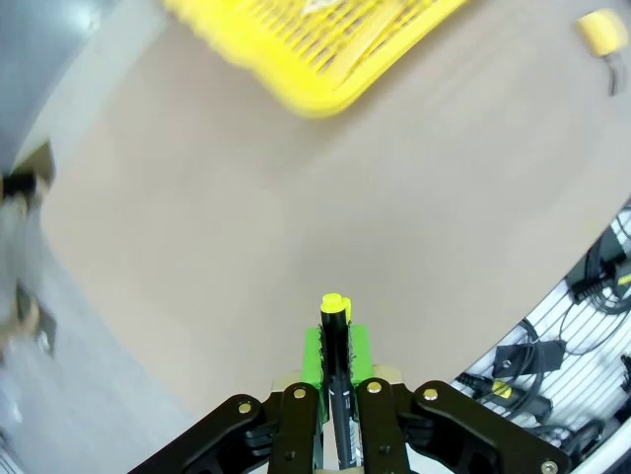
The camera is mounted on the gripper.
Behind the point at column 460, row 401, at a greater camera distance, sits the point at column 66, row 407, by 156.4cm.
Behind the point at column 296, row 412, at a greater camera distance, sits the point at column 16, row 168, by 134.4cm.
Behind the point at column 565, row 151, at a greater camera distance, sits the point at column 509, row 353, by 18.1cm.
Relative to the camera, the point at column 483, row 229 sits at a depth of 38.6cm.
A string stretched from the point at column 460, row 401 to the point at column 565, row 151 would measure 40.6cm.
